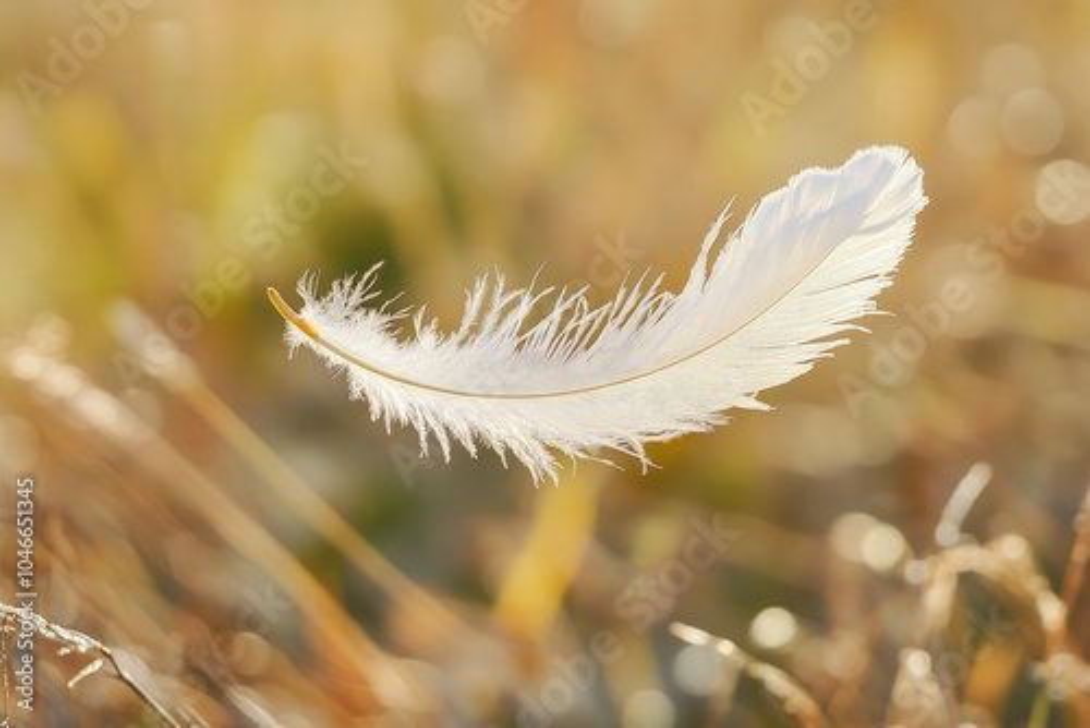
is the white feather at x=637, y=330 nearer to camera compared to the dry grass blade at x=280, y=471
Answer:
yes
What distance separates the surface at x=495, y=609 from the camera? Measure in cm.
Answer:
Approximately 35.0 centimeters.
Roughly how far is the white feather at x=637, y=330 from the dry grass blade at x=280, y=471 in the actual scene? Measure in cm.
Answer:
Estimated: 8.9 centimeters.
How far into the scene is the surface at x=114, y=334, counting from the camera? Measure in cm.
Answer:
Roughly 35.7 centimeters from the viewpoint.
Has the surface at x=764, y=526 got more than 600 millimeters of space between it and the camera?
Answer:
no
